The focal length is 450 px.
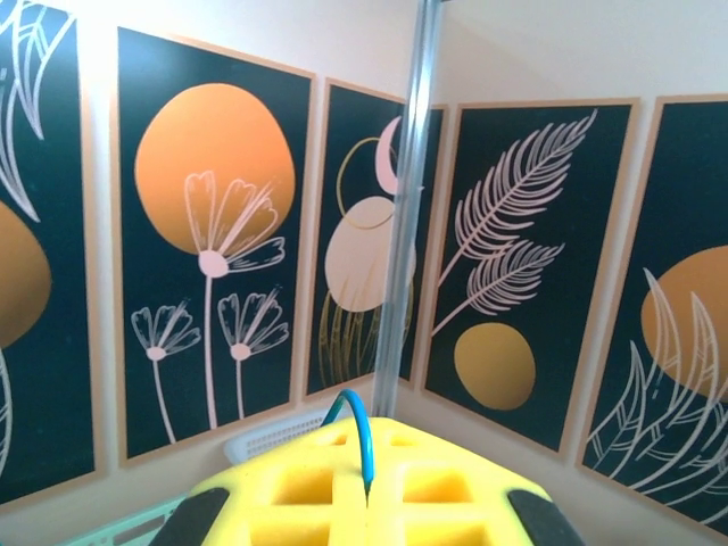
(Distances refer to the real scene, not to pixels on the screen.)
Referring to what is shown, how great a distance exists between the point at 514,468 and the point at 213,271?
68.4cm

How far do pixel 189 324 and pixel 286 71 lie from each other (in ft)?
1.429

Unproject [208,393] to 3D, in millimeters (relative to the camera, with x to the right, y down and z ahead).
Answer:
(-260, 199, 761)

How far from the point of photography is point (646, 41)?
2.170 feet

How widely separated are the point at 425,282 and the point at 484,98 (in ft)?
1.286

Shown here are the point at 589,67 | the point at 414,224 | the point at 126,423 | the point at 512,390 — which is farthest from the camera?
the point at 414,224

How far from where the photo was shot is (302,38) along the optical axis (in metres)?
0.732

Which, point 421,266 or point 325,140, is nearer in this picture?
point 325,140

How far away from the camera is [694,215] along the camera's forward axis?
644 millimetres

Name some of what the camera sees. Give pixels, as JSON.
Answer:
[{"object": "blue cable", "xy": [361, 427]}]

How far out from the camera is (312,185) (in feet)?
2.685

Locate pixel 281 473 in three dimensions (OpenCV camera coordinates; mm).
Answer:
(-13, 31, 71)

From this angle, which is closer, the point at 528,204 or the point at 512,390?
the point at 528,204

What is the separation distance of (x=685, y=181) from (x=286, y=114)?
618 mm

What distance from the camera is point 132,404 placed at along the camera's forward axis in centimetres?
67.0

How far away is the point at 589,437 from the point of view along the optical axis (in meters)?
0.780

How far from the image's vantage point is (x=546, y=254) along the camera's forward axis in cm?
80.2

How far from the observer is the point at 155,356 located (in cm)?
67.9
